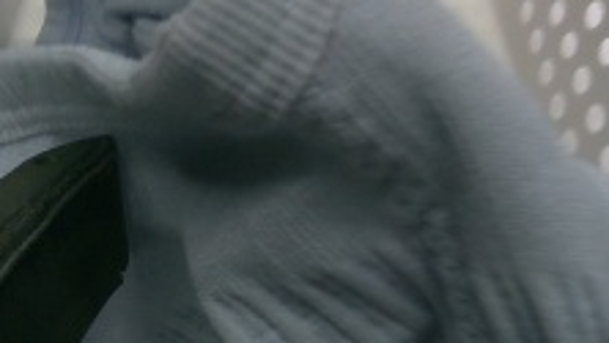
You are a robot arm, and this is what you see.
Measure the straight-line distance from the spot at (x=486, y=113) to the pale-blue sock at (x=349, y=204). approx. 2.0 centimetres
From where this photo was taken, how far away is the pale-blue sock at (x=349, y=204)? approx. 7.5 centimetres
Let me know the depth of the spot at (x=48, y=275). approx. 7.4 centimetres
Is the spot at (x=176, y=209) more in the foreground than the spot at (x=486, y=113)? no
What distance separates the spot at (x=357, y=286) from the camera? approx. 7.7 centimetres
